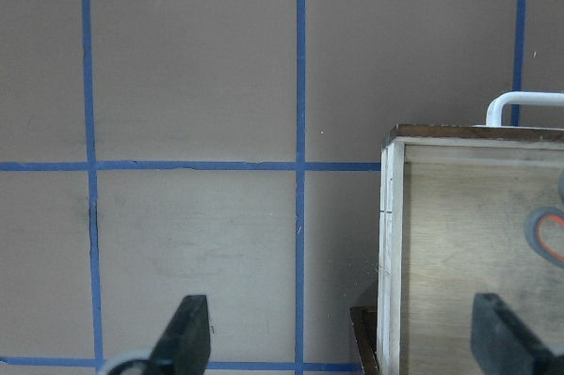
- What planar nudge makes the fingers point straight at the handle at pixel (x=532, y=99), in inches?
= right 6.5, then up 2.8
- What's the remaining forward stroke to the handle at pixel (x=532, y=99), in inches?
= 8.8
